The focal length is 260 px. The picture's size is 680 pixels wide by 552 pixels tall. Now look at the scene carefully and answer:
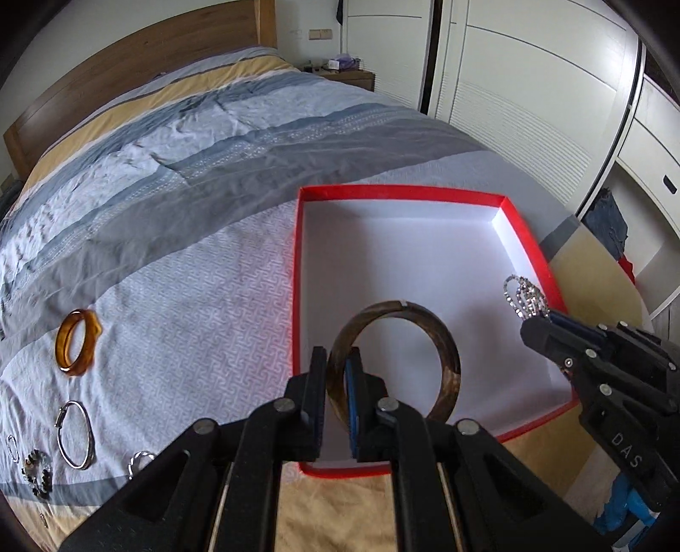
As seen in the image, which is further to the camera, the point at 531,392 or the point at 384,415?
the point at 531,392

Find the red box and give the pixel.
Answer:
(298, 272)

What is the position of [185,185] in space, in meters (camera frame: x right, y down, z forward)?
(-0.206, -0.136, 0.292)

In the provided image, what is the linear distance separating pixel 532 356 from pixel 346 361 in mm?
169

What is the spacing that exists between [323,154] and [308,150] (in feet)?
0.096

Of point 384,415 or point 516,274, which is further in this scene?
point 516,274

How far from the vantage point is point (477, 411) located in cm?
14.9

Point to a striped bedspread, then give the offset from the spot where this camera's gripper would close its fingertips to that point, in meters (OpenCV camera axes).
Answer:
[170,212], offset (-0.198, -0.122, 0.127)

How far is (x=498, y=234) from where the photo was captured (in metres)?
0.234

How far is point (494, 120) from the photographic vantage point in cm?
78.6

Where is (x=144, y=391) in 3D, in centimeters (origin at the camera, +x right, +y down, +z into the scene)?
(-14.7, 8.1, 14.8)

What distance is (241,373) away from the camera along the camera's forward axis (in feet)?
0.533

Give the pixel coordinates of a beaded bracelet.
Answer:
[33,471]

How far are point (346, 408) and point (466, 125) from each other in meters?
1.296

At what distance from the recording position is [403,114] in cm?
43.7

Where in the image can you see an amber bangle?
[77, 342]

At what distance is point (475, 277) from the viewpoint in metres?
0.208

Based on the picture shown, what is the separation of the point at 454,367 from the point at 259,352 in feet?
0.410

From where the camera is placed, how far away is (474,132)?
36.08 inches

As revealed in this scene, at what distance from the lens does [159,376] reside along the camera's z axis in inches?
6.10

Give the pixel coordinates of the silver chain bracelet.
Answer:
(523, 295)

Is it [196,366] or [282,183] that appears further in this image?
[282,183]

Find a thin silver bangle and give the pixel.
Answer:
(75,433)
